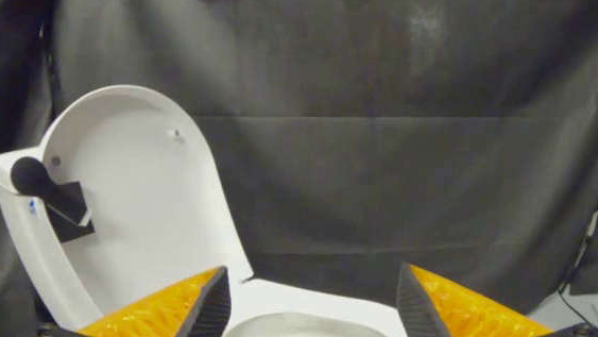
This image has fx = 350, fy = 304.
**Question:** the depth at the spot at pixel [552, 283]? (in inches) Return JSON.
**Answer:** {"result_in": 30.0}

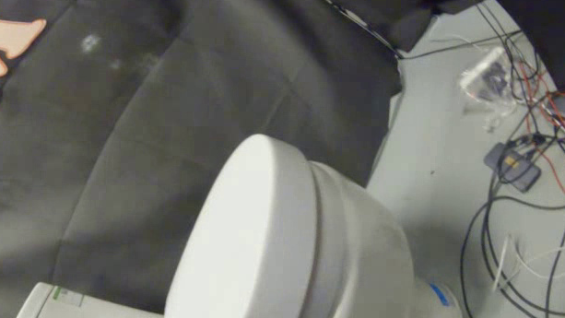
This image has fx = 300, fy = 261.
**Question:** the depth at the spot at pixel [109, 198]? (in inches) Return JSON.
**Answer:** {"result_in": 24.0}

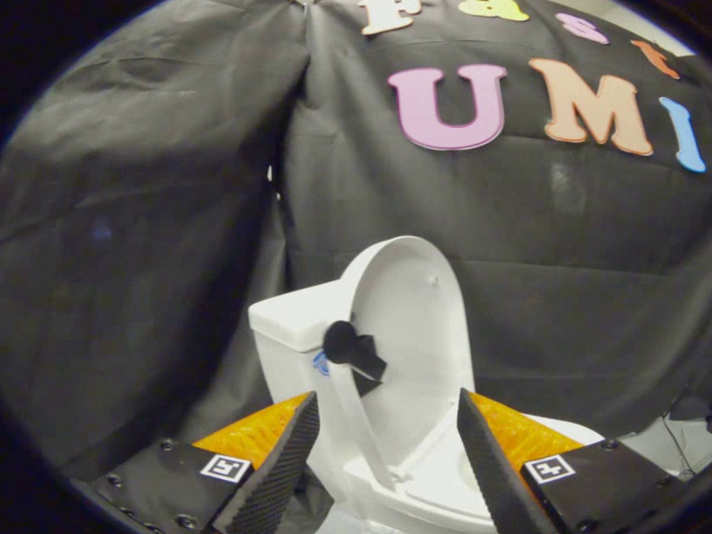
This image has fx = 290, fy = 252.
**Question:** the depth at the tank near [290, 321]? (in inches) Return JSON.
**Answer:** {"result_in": 12.2}

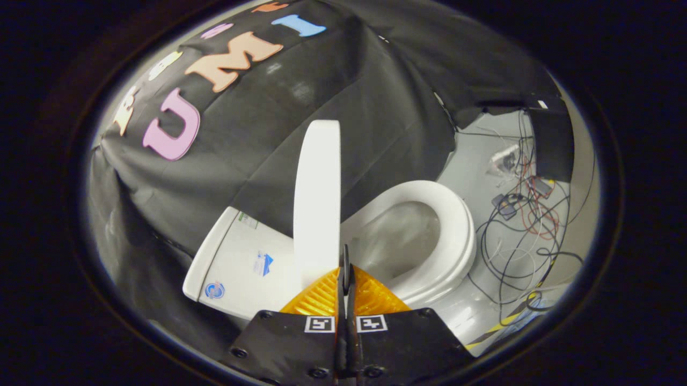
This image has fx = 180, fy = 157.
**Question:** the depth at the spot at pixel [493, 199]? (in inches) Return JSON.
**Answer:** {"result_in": 19.8}

